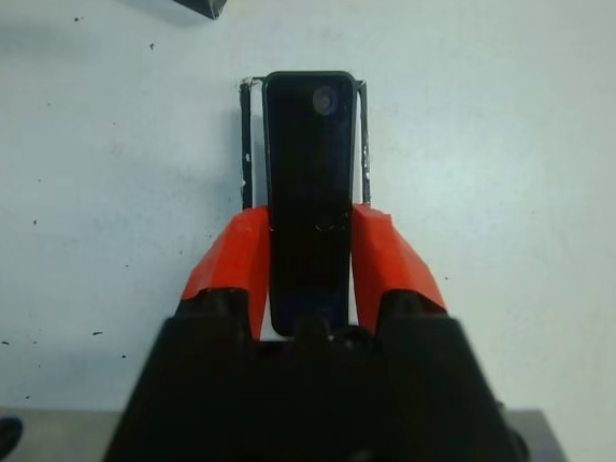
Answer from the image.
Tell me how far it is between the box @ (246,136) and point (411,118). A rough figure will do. around 8 centimetres
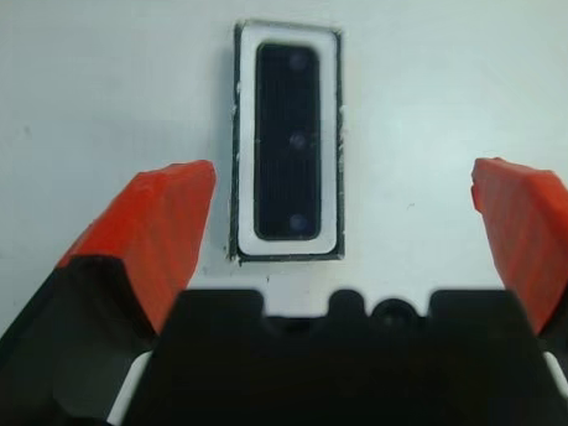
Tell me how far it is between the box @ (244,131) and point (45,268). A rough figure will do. around 10 centimetres
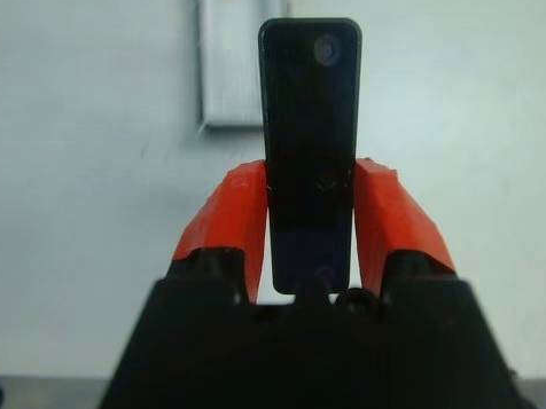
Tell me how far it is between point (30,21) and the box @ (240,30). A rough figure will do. around 11 centimetres
